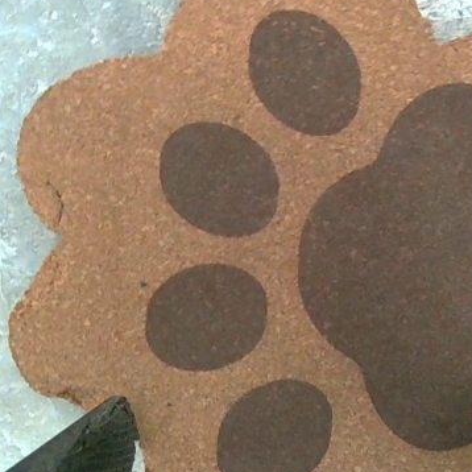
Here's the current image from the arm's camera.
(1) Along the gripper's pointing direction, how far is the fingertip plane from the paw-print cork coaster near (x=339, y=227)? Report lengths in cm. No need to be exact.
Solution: 2cm ahead.
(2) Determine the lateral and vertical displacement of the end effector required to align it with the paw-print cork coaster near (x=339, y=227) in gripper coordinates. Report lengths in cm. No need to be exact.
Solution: It's 1cm to the right and 3cm up.
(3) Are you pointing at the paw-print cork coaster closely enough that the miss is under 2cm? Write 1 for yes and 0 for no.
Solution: 0
